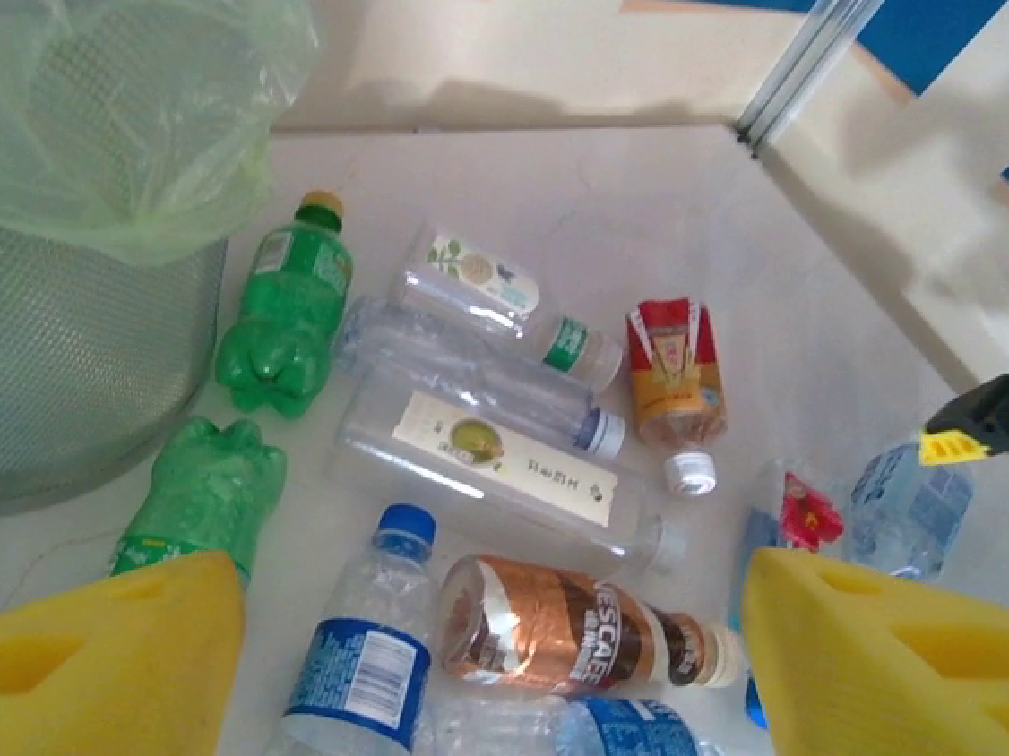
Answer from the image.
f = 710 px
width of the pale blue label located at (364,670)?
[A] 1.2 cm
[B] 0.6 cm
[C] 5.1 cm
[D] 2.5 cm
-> [C] 5.1 cm
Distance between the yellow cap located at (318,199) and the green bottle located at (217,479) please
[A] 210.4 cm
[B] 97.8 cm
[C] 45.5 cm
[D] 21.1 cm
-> [D] 21.1 cm
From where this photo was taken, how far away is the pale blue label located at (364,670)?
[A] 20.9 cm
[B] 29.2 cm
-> [B] 29.2 cm
